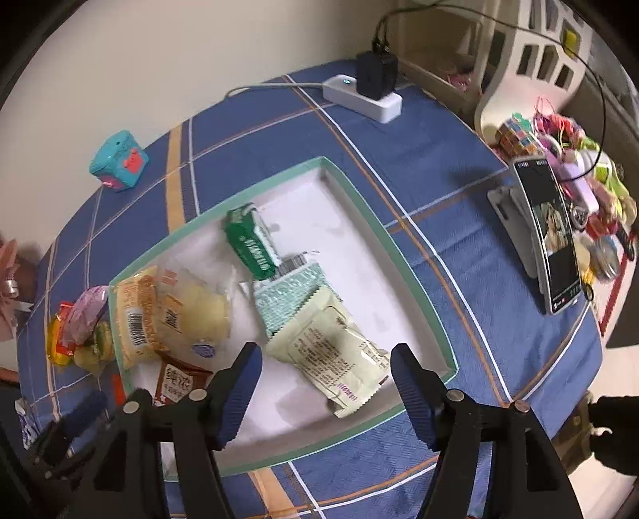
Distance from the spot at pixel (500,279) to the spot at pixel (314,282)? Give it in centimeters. About 18.0 centimeters apart.
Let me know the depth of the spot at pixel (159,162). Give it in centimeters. Somewhere near 30.2 centimeters.
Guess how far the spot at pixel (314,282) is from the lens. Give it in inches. I'd say 7.2 inches.
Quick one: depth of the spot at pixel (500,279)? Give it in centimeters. It's about 19.5 centimeters away.
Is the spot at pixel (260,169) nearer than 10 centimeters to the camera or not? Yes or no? no
